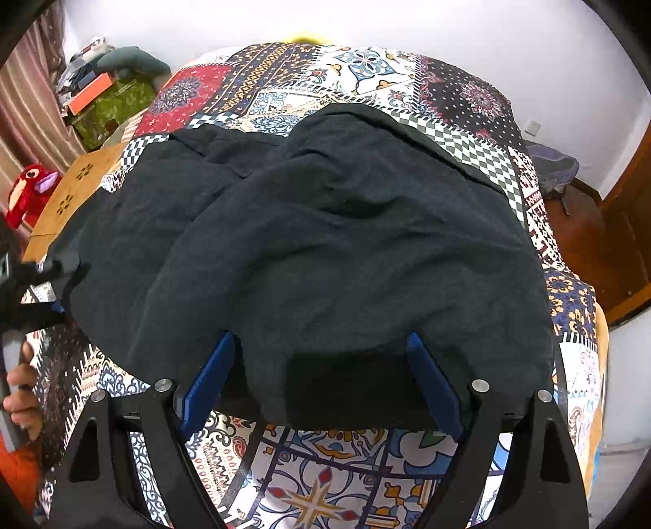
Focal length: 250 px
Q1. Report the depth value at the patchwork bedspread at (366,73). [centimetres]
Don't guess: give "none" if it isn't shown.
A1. 33.5

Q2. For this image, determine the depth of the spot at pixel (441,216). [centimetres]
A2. 11.8

